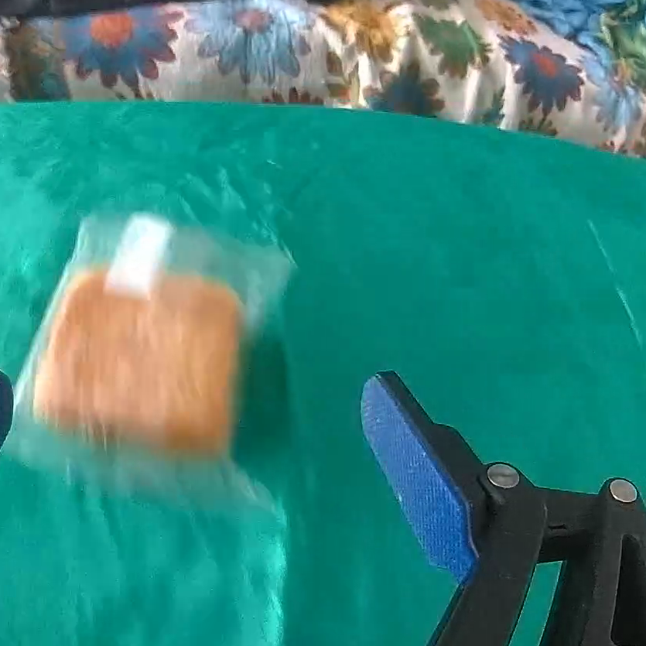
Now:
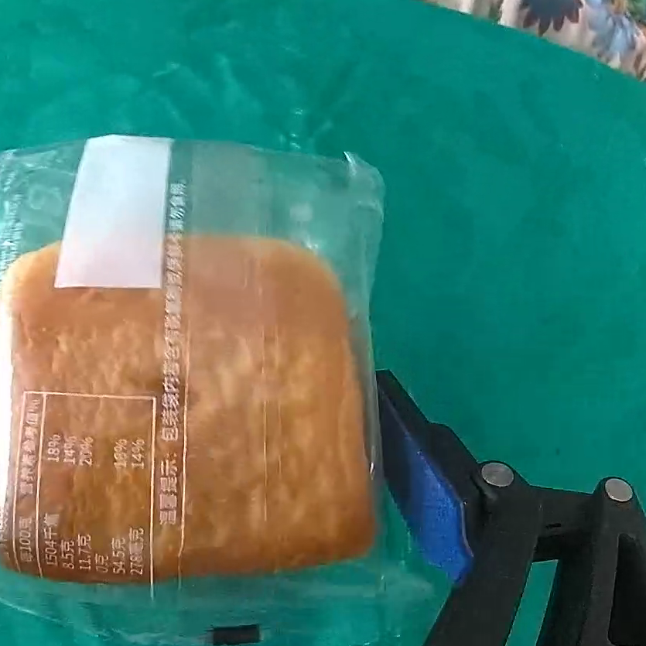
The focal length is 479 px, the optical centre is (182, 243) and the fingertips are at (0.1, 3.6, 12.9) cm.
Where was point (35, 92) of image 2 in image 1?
[99, 191]
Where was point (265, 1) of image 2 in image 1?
[259, 125]
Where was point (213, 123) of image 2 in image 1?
[210, 215]
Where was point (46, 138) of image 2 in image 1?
[105, 219]
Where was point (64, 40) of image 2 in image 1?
[119, 155]
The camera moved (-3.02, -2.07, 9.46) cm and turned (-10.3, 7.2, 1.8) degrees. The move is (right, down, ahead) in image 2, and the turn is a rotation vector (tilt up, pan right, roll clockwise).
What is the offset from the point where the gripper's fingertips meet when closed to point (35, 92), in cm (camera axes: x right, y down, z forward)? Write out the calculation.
In image 1: (99, 191)
Lens distortion: too large to triangulate
Depth ≈ 17.5 cm
Right of the camera ≈ -5.8 cm
Down from the camera ≈ -5.9 cm
From the fingertips = (right, down, depth) − fingertips = (-5.8, -5.9, 17.5) − (0.1, 3.6, 12.9) = (-5.9, -9.5, 4.6) cm
Would the fingertips close on that exact spot? no
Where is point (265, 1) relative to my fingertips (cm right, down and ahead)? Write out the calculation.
In image 1: (259, 125)
Lens distortion: too large to triangulate
Depth ≈ 21.3 cm
Right of the camera ≈ 4.1 cm
Down from the camera ≈ -12.0 cm
From the fingertips = (right, down, depth) − fingertips = (4.1, -12.0, 21.3) − (0.1, 3.6, 12.9) = (4.0, -15.6, 8.4) cm
Would the fingertips close on that exact spot? no
